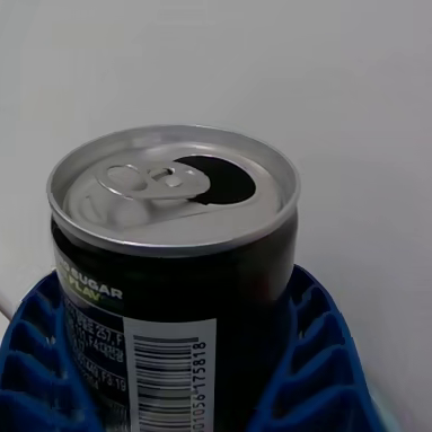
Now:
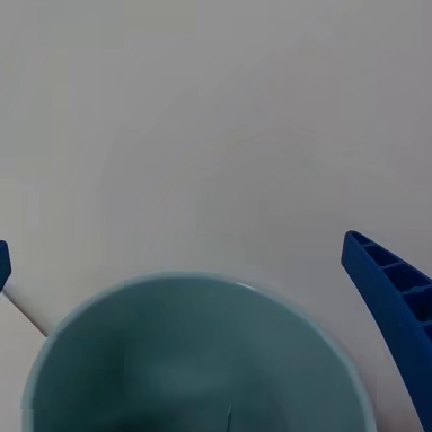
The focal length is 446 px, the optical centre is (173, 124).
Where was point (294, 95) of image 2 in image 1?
[305, 89]
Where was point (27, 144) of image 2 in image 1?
[0, 149]
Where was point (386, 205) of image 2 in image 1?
[427, 225]
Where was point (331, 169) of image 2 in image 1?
[354, 180]
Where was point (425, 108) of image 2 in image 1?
out of view
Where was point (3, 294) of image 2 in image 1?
out of view
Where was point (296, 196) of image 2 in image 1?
[310, 212]
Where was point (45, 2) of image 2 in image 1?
out of view
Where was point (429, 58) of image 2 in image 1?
out of view
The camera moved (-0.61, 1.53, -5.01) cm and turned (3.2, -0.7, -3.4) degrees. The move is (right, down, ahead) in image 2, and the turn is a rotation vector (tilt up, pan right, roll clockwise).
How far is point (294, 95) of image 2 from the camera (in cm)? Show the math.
Match in image 1: (305, 89)
Lens distortion: small
With the camera's turn undone = (305, 89) rotated by (-3.2, 0.7, 3.4) degrees = (312, 122)
Parallax in y = 122 - 95 = 27 px
Pixels from centre = 122 - 124 = -2 px
Depth = (focal length · move down - pixels from centre · move ahead) / parallax = (446 · 1.53 - (-2) · (-5.01)) / 27 = (682.38 - 10.02) / 27 = 672.36 / 27 = 24.9 cm
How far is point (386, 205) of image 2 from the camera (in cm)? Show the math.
Match in image 1: (427, 225)
Lens distortion: small
With the camera's turn undone = (427, 225) rotated by (-3.2, 0.7, 3.4) degrees = (431, 268)
Parallax in y = 268 - 205 = 63 px
Pixels from centre = 268 - 124 = 144 px
Depth = (focal length · move down - pixels from centre · move ahead) / parallax = (446 · 1.53 - 144 · (-5.01)) / 63 = (682.38 - (-721.44)) / 63 = 1403.82 / 63 = 22.3 cm
